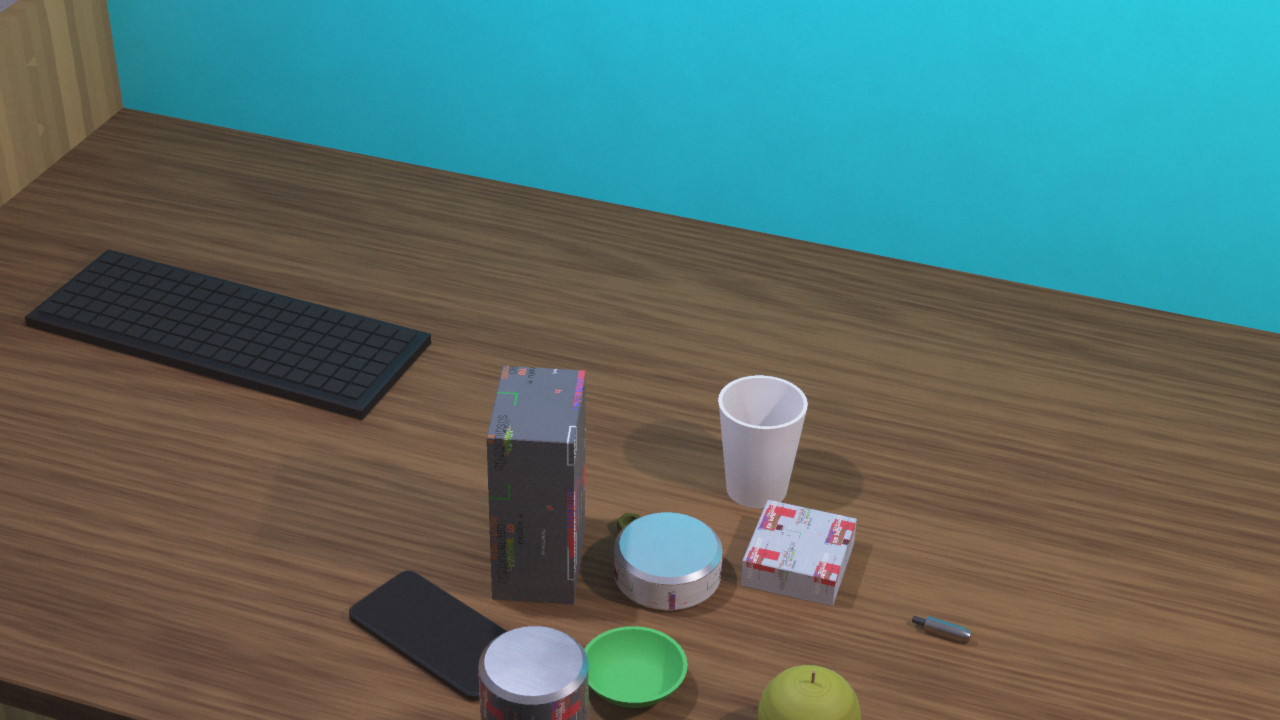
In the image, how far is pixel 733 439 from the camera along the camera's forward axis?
153.1 cm

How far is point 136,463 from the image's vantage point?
5.259ft

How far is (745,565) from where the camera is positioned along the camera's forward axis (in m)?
1.478

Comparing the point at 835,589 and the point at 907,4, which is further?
the point at 907,4

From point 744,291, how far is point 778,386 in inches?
11.36

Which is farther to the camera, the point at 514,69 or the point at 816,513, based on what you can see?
the point at 514,69

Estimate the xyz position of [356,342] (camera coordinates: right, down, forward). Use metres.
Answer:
(-0.260, -0.016, 1.728)

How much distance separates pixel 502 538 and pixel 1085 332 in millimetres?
659

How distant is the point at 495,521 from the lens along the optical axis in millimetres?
1427

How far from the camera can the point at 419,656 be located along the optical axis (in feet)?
4.624

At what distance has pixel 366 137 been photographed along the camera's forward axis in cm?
203.2

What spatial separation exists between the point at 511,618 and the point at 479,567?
6.5cm

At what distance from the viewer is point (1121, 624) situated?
1.465m

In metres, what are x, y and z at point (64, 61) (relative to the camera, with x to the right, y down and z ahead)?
(-0.610, -0.316, 1.995)

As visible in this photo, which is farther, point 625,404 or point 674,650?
point 625,404

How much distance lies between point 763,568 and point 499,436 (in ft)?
0.804

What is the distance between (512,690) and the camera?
1.242m
